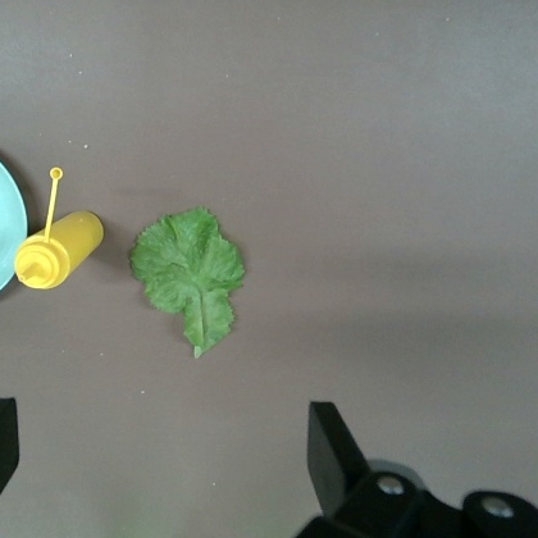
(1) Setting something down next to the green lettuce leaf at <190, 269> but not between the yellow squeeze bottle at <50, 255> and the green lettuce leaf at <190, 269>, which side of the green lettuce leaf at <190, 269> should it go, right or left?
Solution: right
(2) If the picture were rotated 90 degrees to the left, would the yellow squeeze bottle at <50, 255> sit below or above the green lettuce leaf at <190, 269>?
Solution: below
